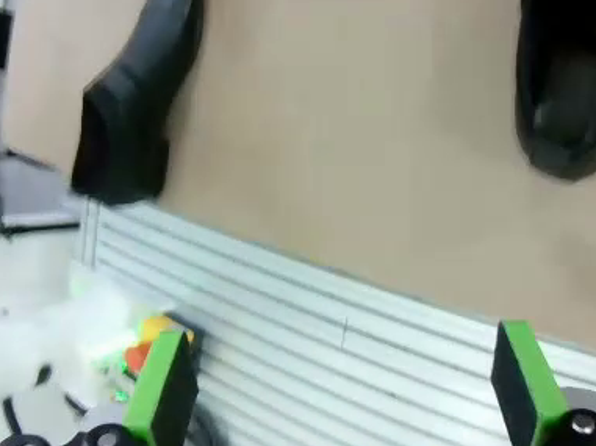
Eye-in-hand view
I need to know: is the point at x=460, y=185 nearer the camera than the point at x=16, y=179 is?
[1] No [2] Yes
[2]
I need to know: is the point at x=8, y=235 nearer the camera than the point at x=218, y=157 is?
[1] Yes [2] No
[2]
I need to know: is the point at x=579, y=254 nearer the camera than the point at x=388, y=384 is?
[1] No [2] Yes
[2]
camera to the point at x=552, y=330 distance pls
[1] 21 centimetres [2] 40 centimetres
[2]
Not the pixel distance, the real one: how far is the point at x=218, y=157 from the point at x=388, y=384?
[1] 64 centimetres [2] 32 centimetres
[2]
